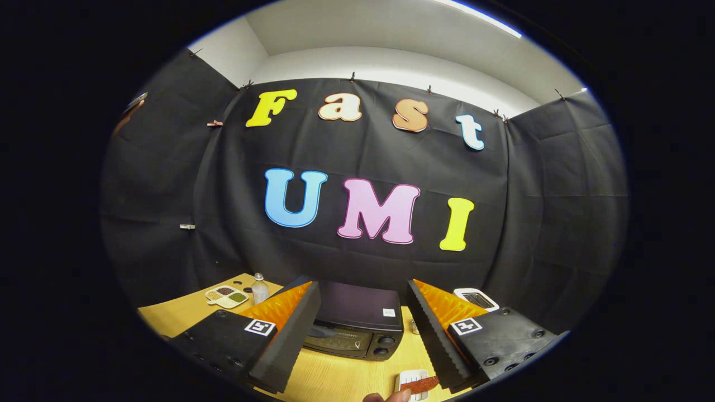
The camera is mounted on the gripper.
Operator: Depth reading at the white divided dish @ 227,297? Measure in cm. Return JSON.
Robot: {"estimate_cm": 45.6}
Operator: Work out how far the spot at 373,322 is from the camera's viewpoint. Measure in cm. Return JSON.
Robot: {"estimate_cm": 30.3}
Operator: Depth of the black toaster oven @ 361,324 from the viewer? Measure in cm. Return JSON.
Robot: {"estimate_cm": 29.5}
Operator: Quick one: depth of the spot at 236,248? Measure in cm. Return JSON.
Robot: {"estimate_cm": 77.7}
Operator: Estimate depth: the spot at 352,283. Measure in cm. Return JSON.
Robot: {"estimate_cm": 78.9}
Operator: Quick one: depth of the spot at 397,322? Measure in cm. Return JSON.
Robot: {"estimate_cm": 30.6}
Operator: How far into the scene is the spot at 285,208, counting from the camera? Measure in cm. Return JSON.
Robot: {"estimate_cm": 80.4}
